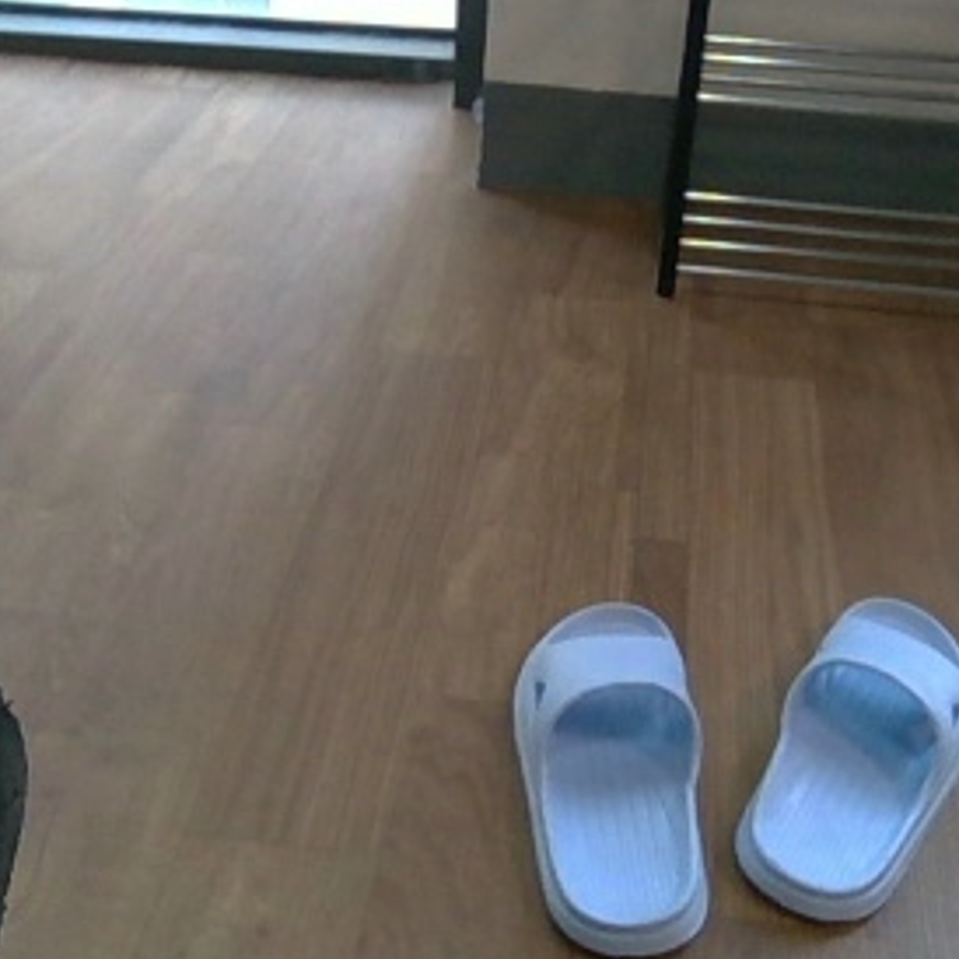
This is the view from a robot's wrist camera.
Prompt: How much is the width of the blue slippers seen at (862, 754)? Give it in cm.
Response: 10 centimetres

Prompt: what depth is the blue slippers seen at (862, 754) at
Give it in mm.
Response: Maybe 771 millimetres.

